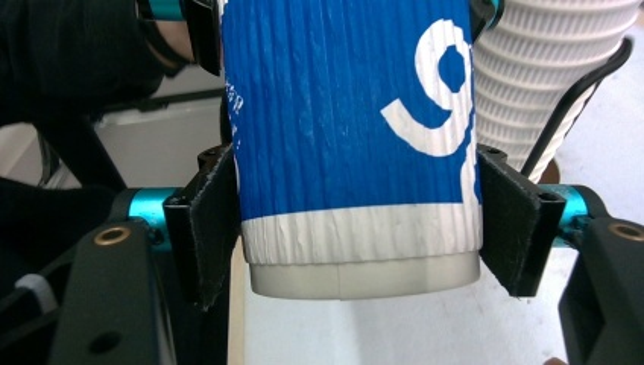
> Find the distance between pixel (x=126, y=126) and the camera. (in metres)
Approx. 1.44 m
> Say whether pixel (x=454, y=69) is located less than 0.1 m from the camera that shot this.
Yes
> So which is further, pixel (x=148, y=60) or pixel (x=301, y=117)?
Pixel (x=148, y=60)
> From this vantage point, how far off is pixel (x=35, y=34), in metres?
Approx. 0.26 m
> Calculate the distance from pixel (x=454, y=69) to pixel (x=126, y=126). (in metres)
Approx. 1.64 m
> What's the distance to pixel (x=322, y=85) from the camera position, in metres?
Approx. 0.07 m
